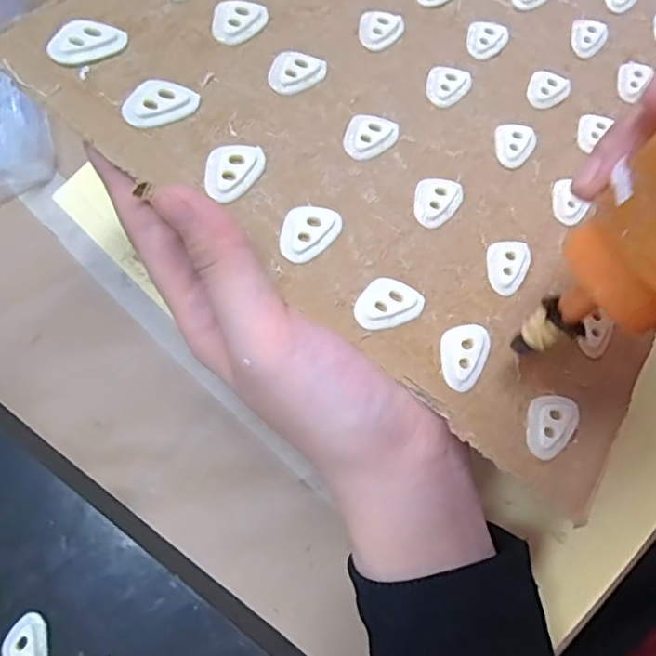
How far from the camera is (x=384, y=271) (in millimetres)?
207

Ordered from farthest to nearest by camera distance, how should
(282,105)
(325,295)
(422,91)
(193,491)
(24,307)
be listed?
(24,307) → (193,491) → (422,91) → (282,105) → (325,295)

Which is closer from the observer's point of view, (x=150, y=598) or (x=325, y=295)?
(x=325, y=295)

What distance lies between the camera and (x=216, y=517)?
0.268 metres

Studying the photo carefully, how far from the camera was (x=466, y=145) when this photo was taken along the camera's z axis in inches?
9.52

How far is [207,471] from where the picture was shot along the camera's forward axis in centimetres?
27.4

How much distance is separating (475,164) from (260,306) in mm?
117

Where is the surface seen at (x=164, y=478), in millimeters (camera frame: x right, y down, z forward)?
(-74, 67, 272)

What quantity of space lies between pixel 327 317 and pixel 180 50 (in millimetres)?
108

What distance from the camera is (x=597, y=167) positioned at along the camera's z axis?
16.6cm

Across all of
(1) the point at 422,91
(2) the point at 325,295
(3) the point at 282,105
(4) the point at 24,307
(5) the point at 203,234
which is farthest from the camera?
(4) the point at 24,307

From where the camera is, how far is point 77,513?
248mm

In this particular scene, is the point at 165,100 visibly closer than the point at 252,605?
Yes

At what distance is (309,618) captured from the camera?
26.0 cm

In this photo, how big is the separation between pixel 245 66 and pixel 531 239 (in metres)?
0.125

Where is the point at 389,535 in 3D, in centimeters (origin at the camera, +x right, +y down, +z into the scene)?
(1.9, 6.5, 19.0)

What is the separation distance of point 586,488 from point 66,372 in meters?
0.232

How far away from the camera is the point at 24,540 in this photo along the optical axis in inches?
9.73

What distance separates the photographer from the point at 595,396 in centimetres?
21.4

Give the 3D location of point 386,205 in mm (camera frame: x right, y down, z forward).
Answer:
(21, -44, 218)

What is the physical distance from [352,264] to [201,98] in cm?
7.7

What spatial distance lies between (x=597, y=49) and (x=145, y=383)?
264mm

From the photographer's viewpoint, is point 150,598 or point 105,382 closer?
point 150,598
